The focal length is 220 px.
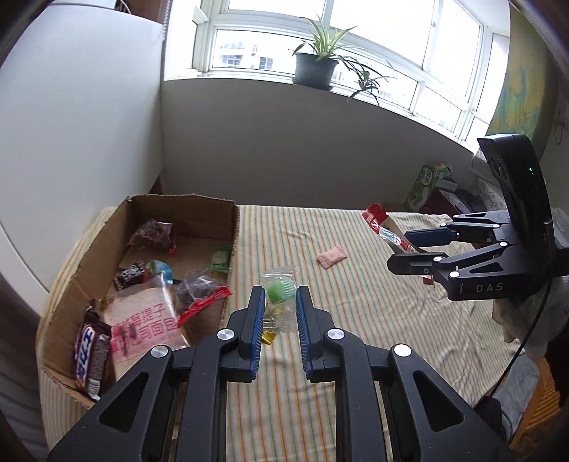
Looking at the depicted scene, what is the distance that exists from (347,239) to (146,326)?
0.31 metres

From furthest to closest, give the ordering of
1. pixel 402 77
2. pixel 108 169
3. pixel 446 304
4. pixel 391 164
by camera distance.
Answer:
1. pixel 402 77
2. pixel 391 164
3. pixel 108 169
4. pixel 446 304

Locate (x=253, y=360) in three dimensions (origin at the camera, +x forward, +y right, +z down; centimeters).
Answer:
(7.0, -1.0, 4.5)

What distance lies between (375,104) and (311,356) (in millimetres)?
842

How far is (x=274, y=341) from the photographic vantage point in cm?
21.0

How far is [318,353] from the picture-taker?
7.3cm

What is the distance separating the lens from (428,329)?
9.26 inches

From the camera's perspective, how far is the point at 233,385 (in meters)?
0.17

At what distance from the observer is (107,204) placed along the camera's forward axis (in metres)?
0.34

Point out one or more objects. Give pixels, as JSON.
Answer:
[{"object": "clear-wrapped green candy", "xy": [277, 291]}]

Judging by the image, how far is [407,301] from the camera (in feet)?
0.89

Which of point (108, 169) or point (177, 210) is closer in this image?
point (177, 210)

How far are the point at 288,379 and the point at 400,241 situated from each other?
0.17 m

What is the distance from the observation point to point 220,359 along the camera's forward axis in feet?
0.22

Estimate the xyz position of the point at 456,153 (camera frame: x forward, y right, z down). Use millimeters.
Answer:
(804, 918, -431)

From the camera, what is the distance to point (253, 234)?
0.32 meters

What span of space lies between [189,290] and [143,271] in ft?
0.33

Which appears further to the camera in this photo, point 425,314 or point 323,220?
point 323,220
